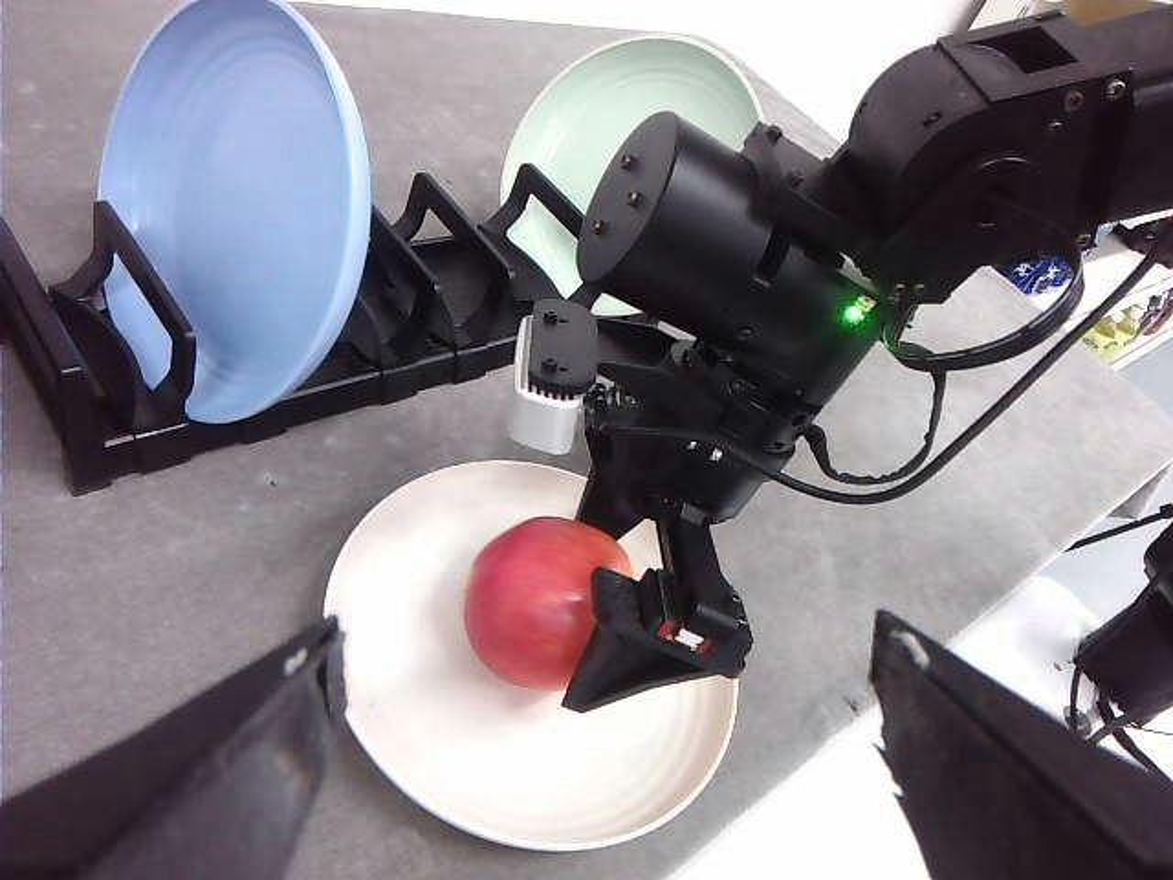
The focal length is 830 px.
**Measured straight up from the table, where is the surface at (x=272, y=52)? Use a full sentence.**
Relative to the table, the height of the surface at (x=272, y=52) is 163 millimeters.

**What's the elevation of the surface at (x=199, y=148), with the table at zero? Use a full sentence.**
Relative to the table, the height of the surface at (x=199, y=148) is 94 millimeters.

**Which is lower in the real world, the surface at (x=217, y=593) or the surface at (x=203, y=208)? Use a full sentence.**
The one that's lower is the surface at (x=217, y=593).

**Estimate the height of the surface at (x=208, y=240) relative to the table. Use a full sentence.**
Relative to the table, the height of the surface at (x=208, y=240) is 64 millimeters.

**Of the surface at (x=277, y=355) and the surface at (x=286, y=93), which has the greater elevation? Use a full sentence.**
The one that's higher is the surface at (x=286, y=93).

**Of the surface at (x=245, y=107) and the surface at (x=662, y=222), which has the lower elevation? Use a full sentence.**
The one that's lower is the surface at (x=245, y=107).

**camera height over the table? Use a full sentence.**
The lens's height over the table is 364 millimeters.

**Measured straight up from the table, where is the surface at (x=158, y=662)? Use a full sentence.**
Relative to the table, the height of the surface at (x=158, y=662) is 0 millimeters.

